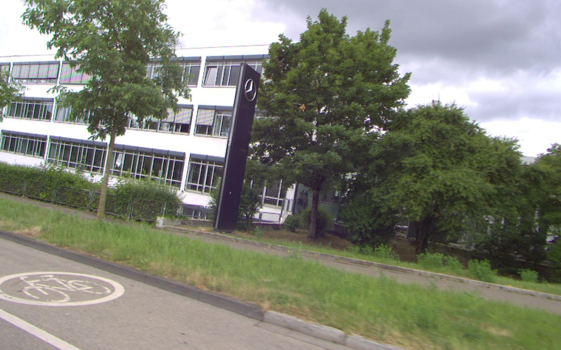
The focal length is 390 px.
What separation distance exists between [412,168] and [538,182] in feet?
15.3

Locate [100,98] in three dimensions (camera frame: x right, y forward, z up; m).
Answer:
(-4.44, 9.45, 1.83)

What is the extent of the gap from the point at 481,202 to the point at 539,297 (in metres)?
4.13

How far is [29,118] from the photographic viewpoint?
4407cm

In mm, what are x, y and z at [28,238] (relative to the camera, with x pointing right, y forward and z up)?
(-4810, 7112, -1176)

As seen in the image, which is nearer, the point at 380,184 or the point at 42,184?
the point at 380,184

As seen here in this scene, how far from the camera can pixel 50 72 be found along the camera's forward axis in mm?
38798

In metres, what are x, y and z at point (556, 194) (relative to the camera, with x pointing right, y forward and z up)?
(11.16, 16.90, -0.80)

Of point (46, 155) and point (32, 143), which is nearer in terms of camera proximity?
point (46, 155)

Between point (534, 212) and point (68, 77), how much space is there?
38.9 m

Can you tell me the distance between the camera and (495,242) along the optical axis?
1801 centimetres

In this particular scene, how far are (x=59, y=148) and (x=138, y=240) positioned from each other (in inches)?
1374

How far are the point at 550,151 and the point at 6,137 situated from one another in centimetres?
4805

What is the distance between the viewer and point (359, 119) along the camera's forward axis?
53.3ft

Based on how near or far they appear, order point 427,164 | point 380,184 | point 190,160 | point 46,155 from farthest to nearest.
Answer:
point 46,155 → point 190,160 → point 380,184 → point 427,164

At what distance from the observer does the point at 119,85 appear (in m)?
8.74

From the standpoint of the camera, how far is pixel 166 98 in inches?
400

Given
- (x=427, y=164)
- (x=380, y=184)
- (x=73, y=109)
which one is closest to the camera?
(x=73, y=109)

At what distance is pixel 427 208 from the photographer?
537 inches

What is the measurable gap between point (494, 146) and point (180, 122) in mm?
22371

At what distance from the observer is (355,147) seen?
15361mm

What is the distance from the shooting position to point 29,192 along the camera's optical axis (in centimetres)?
1865

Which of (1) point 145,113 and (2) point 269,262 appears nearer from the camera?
(2) point 269,262
